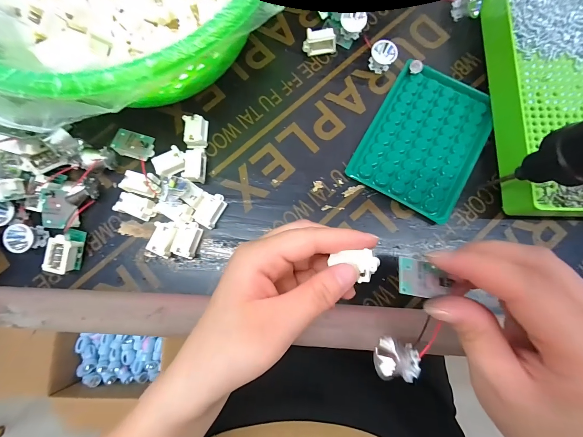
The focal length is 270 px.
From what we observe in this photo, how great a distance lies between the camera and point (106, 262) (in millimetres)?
233

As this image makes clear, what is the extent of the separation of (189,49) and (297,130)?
4.55 inches

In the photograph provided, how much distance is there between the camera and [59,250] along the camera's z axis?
0.711 ft

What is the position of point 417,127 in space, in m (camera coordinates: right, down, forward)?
(0.114, -0.082, 0.248)

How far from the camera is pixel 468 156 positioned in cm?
24.1

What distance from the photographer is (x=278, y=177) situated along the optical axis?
245 millimetres

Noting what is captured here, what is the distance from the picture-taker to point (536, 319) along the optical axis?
0.115 m

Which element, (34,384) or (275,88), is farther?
(34,384)

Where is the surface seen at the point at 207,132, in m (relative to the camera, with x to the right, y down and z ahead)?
(-0.077, -0.078, 0.250)

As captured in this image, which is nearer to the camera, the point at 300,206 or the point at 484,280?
the point at 484,280

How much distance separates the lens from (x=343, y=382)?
287 mm

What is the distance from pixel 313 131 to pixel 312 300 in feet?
0.533

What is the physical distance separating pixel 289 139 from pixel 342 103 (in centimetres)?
6.2

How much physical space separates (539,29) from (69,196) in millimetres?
427

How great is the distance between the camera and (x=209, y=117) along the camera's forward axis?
0.834 ft

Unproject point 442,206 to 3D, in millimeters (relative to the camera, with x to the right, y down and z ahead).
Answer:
(129, -11, 234)

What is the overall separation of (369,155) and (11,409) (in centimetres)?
164.2

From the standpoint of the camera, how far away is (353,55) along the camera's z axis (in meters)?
0.265

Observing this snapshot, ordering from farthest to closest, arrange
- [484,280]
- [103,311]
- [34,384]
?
[34,384]
[103,311]
[484,280]

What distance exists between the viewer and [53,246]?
216mm

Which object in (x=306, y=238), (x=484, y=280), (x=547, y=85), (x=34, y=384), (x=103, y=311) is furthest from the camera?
(x=34, y=384)

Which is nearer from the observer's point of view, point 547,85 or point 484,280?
point 484,280

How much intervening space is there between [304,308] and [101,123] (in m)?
0.253
